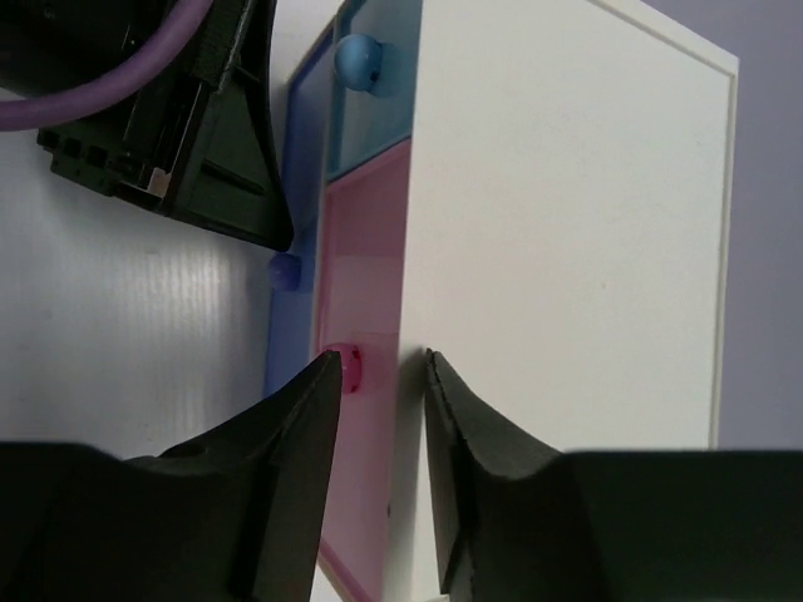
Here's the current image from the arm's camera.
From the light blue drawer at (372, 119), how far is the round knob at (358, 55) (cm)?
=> 2.1
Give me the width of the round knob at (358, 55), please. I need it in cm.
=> 1.6
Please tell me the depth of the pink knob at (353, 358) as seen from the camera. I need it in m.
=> 0.163
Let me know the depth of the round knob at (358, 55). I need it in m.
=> 0.167
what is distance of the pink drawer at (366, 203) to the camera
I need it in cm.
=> 16.9
